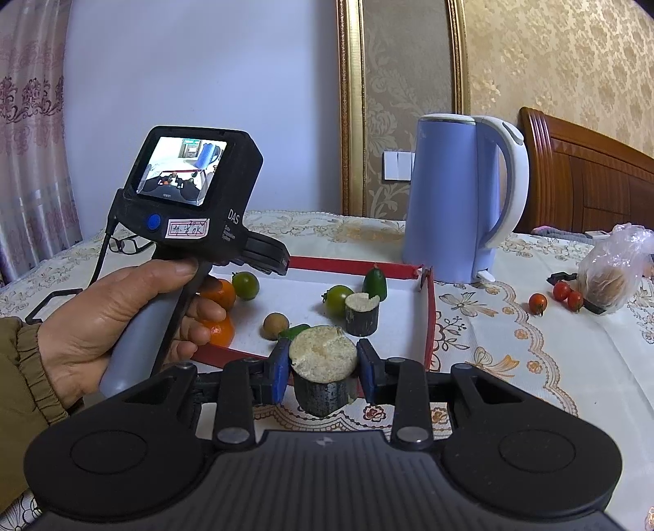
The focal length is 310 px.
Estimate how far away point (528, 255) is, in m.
0.480
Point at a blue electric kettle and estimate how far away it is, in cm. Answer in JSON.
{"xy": [457, 224], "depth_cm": 37.2}
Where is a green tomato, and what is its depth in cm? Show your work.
Pixel: (246, 284)
Endpoints: (241, 271), (251, 300)
Size in the image = sqrt((251 - 241)^2 + (300 - 271)^2) = 31 px
Real size: about 3.6 cm
Distance from the camera = focal length * real size / size in the image = 310 * 3.6 / 31 = 36.0 cm
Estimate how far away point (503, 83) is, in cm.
76.6
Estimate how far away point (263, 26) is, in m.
0.777
